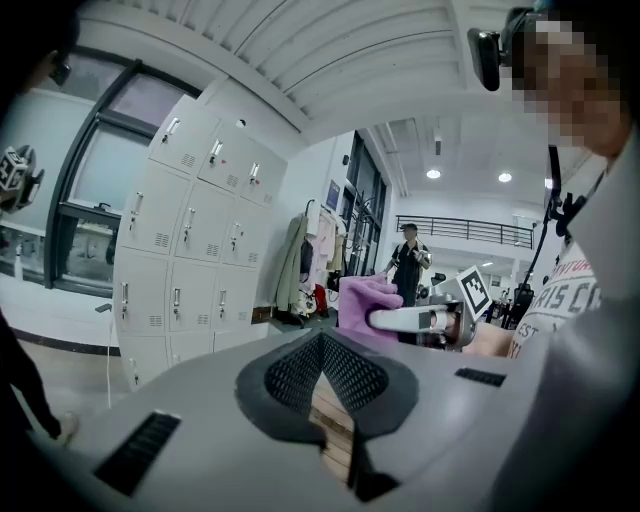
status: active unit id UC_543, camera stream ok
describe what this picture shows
A fisheye view from a gripper camera shows a bright indoor space with grey-white lockers, hanging clothes, a few people, and another gripper holding a purple cloth.
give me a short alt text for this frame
Wrist-camera view of a gripper with a purple cloth near a bank of lockers.
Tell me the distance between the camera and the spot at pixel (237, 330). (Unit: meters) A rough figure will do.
1.00 m.
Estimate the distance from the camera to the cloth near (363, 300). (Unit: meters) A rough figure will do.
0.16 m.
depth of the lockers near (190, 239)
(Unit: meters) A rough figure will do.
0.69 m.
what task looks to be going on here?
Someone seems to be handling a purple cloth with a hand-held gripper, possibly to fold or move it.
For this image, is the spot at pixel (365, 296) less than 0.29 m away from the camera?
Yes.
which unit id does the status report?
The status reports unit id UC_543.
